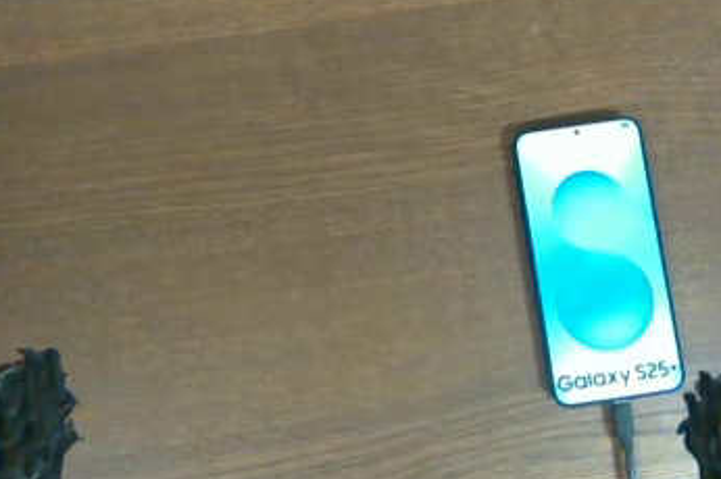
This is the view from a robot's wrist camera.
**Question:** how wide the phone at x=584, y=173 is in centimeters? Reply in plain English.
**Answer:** 7.6 cm, roughly.

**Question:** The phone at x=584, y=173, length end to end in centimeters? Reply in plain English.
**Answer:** around 15.8 cm

